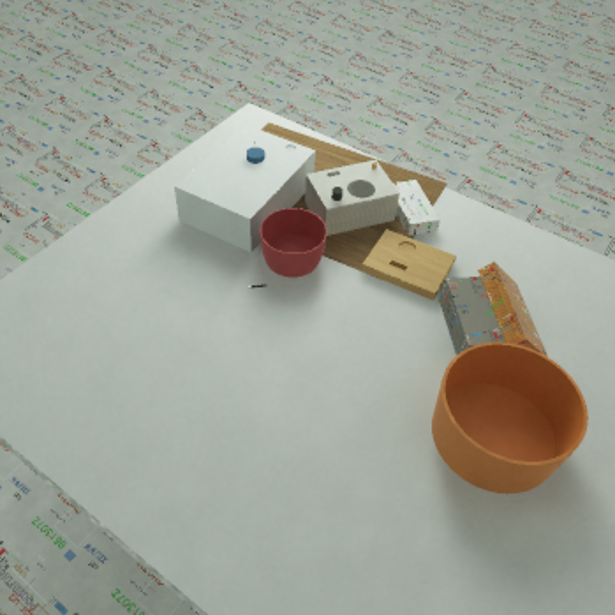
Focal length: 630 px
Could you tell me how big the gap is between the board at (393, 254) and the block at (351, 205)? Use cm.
3.0
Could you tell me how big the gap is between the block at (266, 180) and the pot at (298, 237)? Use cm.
1.1
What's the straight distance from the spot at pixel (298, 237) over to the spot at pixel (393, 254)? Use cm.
15.6
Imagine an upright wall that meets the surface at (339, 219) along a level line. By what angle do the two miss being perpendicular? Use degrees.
90
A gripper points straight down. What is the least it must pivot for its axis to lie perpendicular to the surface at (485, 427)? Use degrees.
0
